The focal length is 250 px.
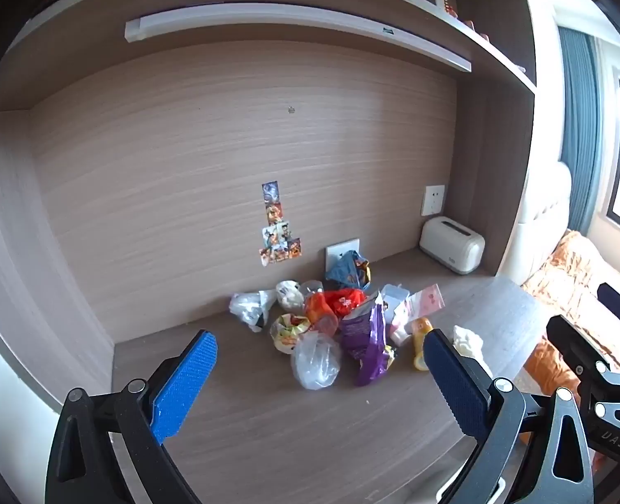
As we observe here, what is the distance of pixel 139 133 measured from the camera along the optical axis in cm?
28.5

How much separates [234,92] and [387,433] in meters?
0.546

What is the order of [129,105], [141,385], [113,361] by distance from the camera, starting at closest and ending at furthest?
[141,385], [129,105], [113,361]

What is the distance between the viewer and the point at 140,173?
31.3 centimetres

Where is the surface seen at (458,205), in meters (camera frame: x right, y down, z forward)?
(0.423, -0.139, 0.628)

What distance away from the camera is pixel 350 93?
402 millimetres

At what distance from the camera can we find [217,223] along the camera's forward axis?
413mm

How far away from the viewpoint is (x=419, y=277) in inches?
22.61

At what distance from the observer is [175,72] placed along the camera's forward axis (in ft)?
0.869

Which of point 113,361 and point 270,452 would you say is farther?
point 113,361

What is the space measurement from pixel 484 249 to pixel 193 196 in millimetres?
703

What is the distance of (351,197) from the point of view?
1.688ft

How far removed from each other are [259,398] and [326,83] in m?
0.531

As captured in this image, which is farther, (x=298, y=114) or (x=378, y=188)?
(x=378, y=188)

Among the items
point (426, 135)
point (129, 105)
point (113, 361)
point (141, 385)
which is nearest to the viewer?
point (141, 385)

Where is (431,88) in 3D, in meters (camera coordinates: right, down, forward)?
(0.288, -0.400, 0.465)

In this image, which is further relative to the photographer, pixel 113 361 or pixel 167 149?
pixel 113 361

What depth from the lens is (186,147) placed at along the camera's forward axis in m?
0.332

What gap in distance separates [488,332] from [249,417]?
471mm

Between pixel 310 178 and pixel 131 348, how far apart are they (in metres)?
0.499

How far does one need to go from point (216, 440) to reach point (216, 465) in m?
0.041

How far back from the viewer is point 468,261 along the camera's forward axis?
1.794 feet

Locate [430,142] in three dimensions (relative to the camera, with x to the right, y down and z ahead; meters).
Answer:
(0.298, -0.277, 0.540)
